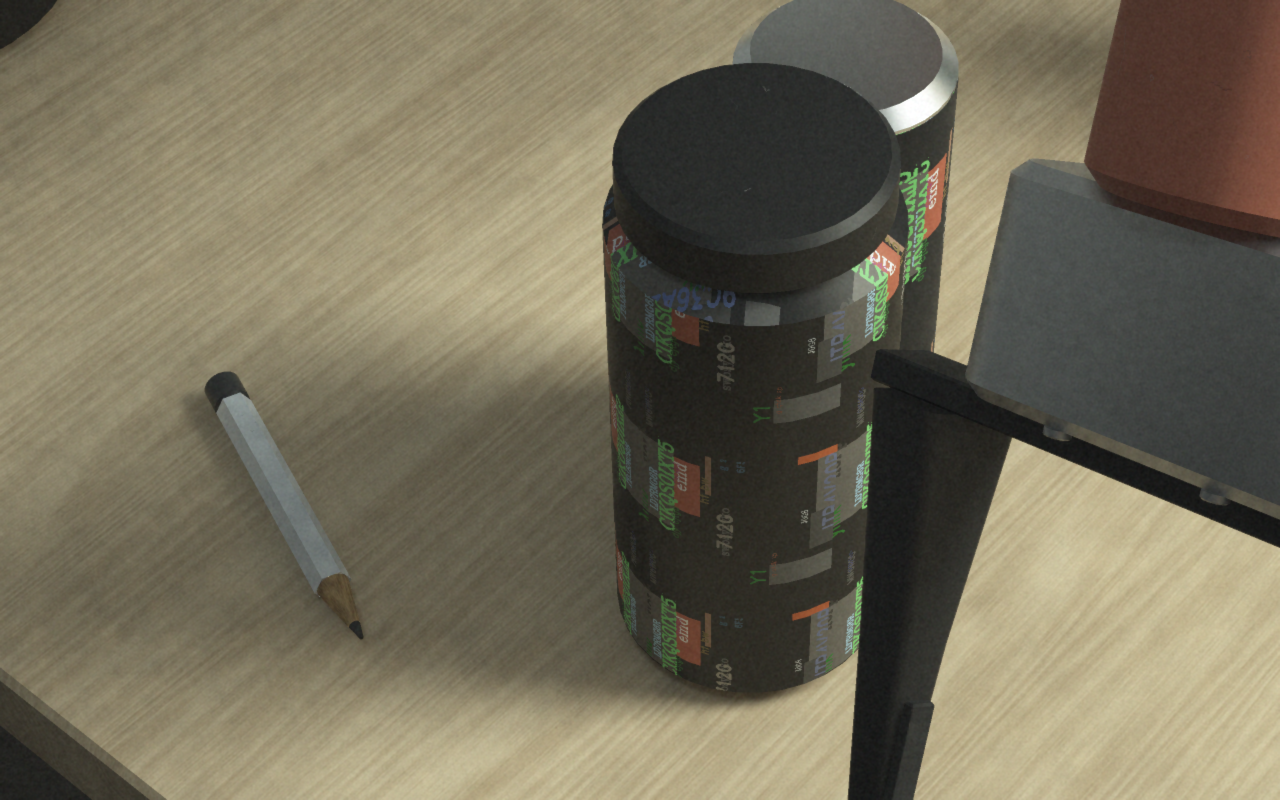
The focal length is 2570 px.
In this photo, of the pencil @ 283,496 and the jar @ 748,366, the one closer to the camera is the jar.
The spot at pixel 337,304 is at a depth of 73.8 centimetres.
The spot at pixel 1193,447 has a depth from the camera of 40.4 centimetres.
